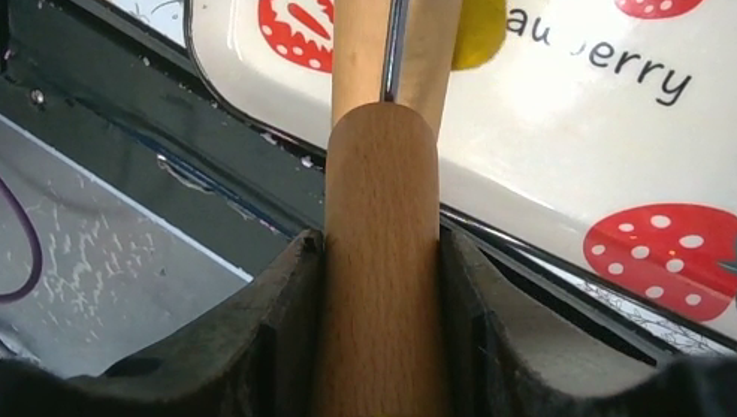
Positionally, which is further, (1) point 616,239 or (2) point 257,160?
(2) point 257,160

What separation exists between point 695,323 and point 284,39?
24.3 cm

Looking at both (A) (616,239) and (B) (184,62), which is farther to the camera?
(B) (184,62)

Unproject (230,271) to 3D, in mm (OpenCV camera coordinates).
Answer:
(-96, 43, 459)

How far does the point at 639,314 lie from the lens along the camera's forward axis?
1.095 ft

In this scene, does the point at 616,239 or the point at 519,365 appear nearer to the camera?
the point at 519,365

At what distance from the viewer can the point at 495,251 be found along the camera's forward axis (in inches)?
13.55

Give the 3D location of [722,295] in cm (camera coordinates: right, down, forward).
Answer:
(16.6, 4.0, 30.0)

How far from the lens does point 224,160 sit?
40.1 cm

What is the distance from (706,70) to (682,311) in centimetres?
11.9

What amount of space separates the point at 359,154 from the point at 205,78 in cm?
21.7

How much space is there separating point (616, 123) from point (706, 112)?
3.6 centimetres

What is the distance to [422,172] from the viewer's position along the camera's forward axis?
0.151 m

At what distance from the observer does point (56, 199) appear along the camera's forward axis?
0.506 m

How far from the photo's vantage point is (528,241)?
1.082 ft

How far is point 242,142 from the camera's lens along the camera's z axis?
384 mm

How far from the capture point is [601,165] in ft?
0.955

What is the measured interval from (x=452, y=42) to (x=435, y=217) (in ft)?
0.254

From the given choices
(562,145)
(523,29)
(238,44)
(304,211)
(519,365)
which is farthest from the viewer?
(304,211)

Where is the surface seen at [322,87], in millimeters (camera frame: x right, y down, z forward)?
(-24, -63, 333)

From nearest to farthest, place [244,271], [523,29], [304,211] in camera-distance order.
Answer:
[523,29] → [304,211] → [244,271]

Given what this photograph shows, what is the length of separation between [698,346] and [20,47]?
445 millimetres

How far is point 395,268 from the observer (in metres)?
0.130
